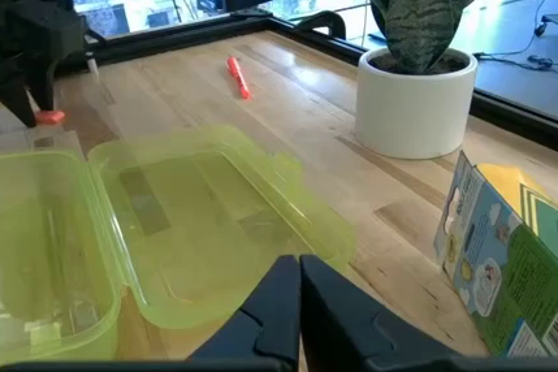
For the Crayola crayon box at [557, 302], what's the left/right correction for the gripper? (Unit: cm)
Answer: The TCP must translate sideways to align with the Crayola crayon box at [557, 302], by 10.4 centimetres to the right.
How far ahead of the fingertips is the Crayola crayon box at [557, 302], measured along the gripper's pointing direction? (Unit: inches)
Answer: Looking down the gripper's axis, the fingertips are behind the Crayola crayon box at [557, 302] by 1.7 inches.
